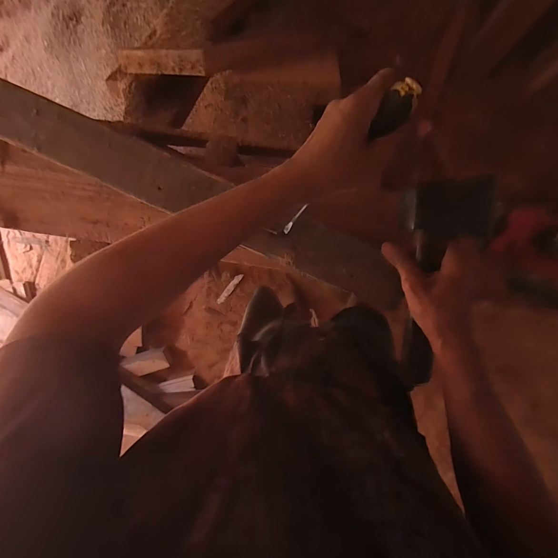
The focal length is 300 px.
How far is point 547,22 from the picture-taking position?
30.89 inches

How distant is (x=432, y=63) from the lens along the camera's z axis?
3.019ft

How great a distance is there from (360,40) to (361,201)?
792 mm

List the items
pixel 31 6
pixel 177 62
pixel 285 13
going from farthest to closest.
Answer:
1. pixel 31 6
2. pixel 285 13
3. pixel 177 62

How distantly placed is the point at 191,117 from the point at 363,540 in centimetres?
112.2

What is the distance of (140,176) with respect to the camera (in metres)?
0.383

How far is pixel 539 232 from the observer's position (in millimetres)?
399

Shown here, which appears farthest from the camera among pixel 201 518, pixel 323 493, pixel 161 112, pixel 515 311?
pixel 515 311

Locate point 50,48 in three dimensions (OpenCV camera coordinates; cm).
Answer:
(-76.5, -77.2, 99.0)

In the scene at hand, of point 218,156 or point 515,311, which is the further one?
point 515,311

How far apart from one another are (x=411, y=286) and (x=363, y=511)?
224mm

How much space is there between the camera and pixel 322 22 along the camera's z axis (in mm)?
827

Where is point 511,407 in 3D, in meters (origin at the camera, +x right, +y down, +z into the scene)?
(1.037, 0.575, 1.323)

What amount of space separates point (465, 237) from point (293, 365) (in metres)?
0.260

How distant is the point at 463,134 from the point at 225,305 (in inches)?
43.09

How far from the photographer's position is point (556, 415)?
1226mm

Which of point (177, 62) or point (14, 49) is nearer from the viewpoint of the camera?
point (177, 62)

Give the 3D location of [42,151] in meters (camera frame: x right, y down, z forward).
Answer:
(-0.303, -0.164, 0.380)

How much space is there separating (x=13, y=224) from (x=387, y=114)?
612 millimetres

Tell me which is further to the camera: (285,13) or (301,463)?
(285,13)

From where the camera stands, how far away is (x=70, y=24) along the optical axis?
94.5cm

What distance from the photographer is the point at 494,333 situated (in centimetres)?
132.6

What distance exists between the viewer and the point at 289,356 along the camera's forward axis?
406 millimetres
